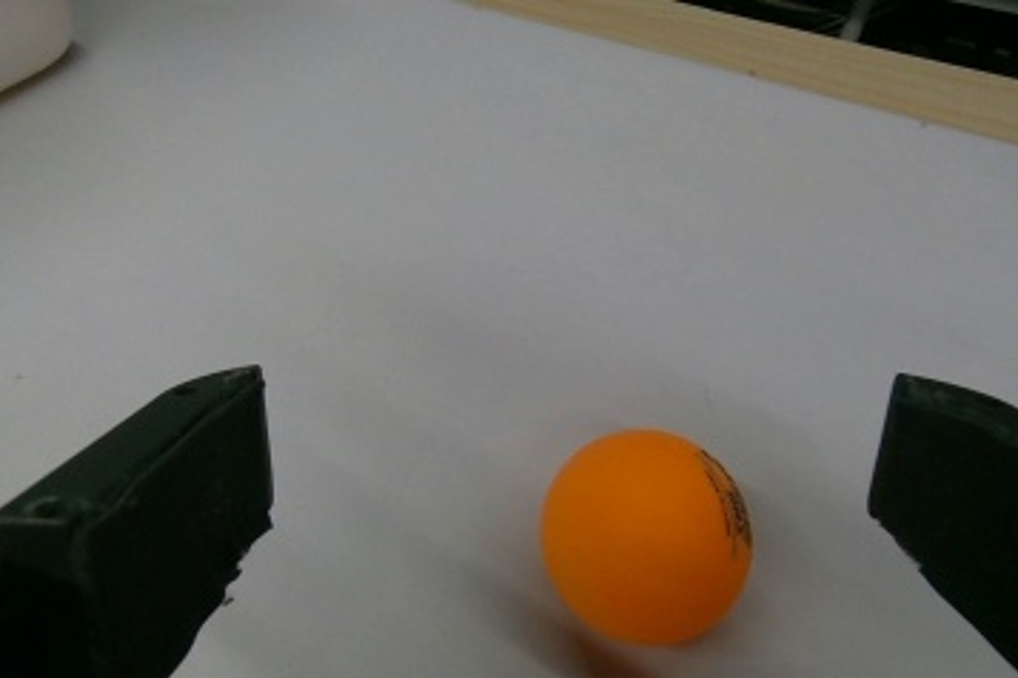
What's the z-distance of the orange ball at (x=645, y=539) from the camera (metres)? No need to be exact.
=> 0.11 m
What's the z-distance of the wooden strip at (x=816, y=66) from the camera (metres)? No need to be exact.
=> 0.25 m
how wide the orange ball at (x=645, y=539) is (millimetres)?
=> 39 mm
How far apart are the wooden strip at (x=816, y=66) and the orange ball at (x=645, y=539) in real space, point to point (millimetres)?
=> 231 mm
